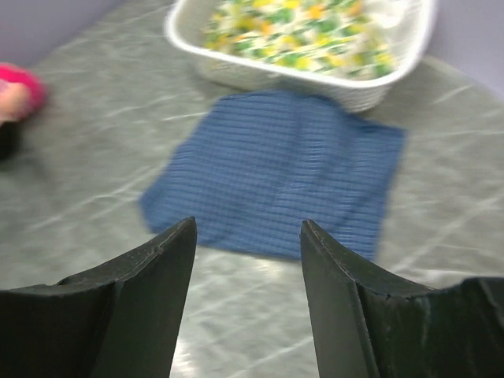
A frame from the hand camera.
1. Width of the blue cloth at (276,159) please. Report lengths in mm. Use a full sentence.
For the blue cloth at (276,159), the width is 281 mm.
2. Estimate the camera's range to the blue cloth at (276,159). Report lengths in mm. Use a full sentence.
The camera is separated from the blue cloth at (276,159) by 381 mm.
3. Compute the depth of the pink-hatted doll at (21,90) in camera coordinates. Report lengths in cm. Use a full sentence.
The pink-hatted doll at (21,90) has a depth from the camera of 47.7 cm.
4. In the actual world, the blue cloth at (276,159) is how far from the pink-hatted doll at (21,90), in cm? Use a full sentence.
The estimated distance from the pink-hatted doll at (21,90) to the blue cloth at (276,159) is 41.9 cm.
